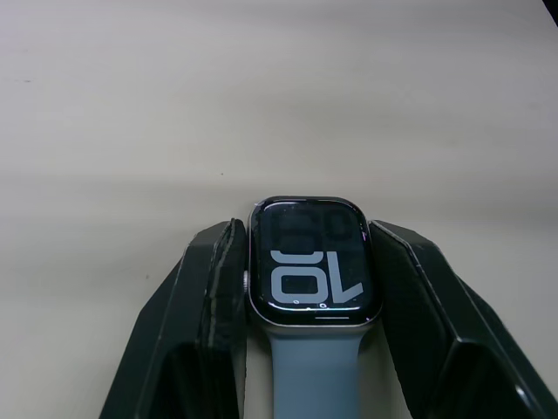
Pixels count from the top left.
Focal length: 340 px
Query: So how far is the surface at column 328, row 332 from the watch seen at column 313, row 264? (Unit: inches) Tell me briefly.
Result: 0.6 inches
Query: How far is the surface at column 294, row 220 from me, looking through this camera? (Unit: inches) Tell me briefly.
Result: About 3.7 inches.
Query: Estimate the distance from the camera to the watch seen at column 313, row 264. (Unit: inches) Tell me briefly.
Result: The depth is 3.4 inches.
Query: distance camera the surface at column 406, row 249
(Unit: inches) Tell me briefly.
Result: Depth: 2.9 inches.
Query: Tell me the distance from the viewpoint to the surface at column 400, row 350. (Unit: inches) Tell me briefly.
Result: About 2.9 inches.
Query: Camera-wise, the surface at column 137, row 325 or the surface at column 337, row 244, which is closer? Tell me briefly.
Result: The surface at column 137, row 325 is nearer the lens.
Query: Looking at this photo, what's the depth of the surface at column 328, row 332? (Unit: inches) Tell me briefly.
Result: Close to 3.2 inches.
